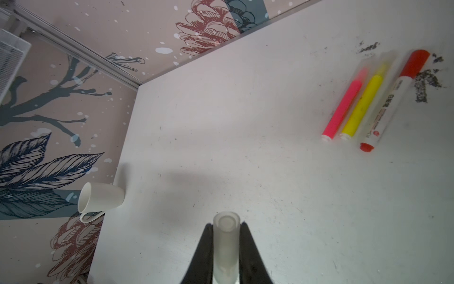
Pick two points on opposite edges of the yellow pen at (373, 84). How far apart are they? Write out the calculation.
Physical size: about 13.7 cm
Endpoints: (344, 139), (389, 55)
Apparent size = sqrt((389 - 344)^2 + (139 - 55)^2) = 95 px
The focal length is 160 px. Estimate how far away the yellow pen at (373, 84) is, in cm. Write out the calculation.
Distance = focal length * physical size / apparent size = 160 * 13.7 / 95 = 23.1 cm
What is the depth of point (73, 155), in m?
0.575
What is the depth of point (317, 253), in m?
0.229
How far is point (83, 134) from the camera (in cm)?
60.1
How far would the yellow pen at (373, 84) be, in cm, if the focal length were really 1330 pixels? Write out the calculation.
Distance = focal length * physical size / apparent size = 1330 * 13.7 / 95 = 191.8 cm
